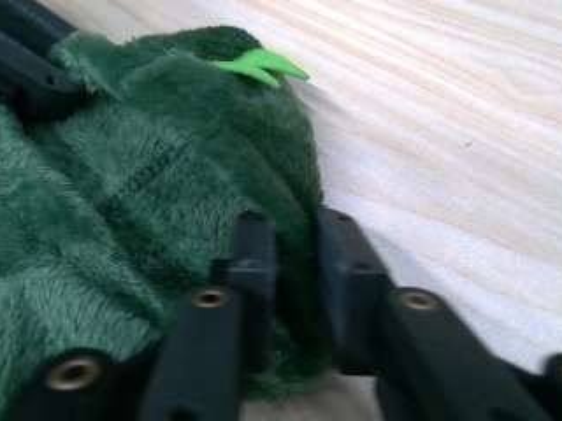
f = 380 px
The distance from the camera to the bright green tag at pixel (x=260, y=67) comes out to 4.2 inches.
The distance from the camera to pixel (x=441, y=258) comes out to 4.7 inches.
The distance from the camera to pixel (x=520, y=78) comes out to 5.7 inches.
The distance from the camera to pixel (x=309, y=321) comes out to 3.5 inches.
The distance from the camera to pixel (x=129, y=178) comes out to 4.2 inches.
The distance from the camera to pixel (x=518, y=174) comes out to 5.0 inches.
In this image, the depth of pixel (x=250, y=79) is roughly 4.1 inches.
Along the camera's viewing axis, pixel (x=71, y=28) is 5.2 inches out.
